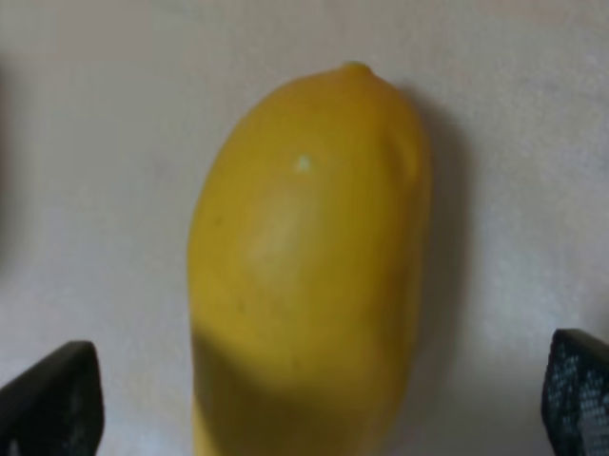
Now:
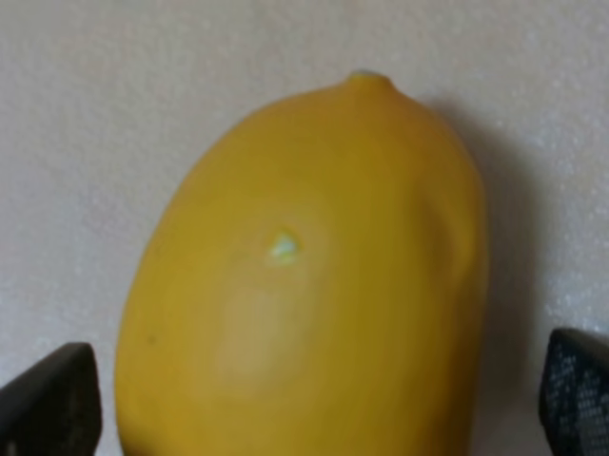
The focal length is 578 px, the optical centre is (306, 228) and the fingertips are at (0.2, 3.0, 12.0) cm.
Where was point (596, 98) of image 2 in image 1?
[507, 86]
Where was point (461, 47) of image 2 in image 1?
[417, 50]
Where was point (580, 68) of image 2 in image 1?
[496, 65]
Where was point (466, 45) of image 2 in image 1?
[420, 48]
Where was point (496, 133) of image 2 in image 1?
[441, 109]
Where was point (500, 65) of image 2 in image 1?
[443, 62]
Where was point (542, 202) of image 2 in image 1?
[472, 157]
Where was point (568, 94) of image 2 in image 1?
[488, 83]
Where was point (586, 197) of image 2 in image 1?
[501, 153]
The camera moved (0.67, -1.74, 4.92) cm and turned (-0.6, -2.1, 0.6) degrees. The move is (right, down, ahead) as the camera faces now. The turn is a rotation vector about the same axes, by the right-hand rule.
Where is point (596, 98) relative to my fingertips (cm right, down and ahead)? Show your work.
In image 1: (507, 86)
Lens distortion: small
Corrected for the turn = (507, 86) rotated by (0.6, 2.1, -0.6) degrees = (530, 75)
Disparity in x = 530 - 596 = -66 px
Pixels from centre = 530 - 306 = 224 px
Depth = (focal length * move right - pixels from centre * move ahead) / disparity = (578 * 0.67 - 224 * 4.92) / (-66) = (387.26 - 1102.08) / (-66) = -714.82 / (-66) = 10.8 cm
Right of the camera = (x - centre x) * depth / focal length = (596 - 306) * 10.8 / 578 = 5.4 cm
Down from the camera = (y - centre y) * depth / focal length = (98 - 228) * 10.8 / 578 = -2.4 cm
Offset = (right, down, depth) - fingertips = (5.4, -2.4, 10.8) - (0.2, 3.0, 12.0) = (5.2, -5.4, -1.2) cm
Is that point where the fingertips would close? no
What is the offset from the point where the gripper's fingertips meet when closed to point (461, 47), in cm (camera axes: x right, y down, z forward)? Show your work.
In image 1: (417, 50)
Lens distortion: small, but the parallax is too slight for a reliable depth
Depth by eye: about 11.1 cm
Right of the camera = (x - centre x) * depth / focal length = (461 - 306) * 11.1 / 578 = 3.0 cm
Down from the camera = (y - centre y) * depth / focal length = (47 - 228) * 11.1 / 578 = -3.5 cm
Offset = (right, down, depth) - fingertips = (3.0, -3.5, 11.1) - (0.2, 3.0, 12.0) = (2.8, -6.5, -0.9) cm
Is that point where the fingertips would close? no
